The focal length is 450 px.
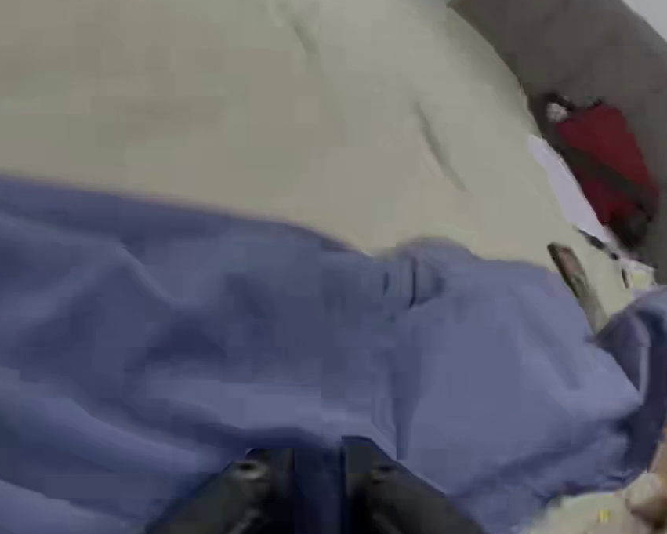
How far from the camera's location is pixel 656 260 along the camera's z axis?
2.311ft

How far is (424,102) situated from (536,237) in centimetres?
17.9

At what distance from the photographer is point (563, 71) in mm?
831

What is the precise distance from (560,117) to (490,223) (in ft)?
1.818

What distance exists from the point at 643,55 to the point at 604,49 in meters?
0.089

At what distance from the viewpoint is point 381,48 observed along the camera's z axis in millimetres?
443

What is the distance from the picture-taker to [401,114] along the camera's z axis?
0.370 m

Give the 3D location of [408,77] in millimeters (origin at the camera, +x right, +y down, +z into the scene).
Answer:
(82, -203, 446)

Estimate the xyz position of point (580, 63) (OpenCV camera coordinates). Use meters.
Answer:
(0.538, -0.435, 0.803)

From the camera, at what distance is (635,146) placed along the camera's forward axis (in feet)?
2.366

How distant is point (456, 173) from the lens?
370 mm

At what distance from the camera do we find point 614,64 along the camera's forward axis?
0.753 metres

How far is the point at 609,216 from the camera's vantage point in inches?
28.23

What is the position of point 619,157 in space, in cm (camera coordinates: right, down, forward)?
(52.2, -19.4, 68.8)

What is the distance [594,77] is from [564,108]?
13.0cm

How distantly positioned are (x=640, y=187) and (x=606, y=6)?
0.436 meters

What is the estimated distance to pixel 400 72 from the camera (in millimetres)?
434
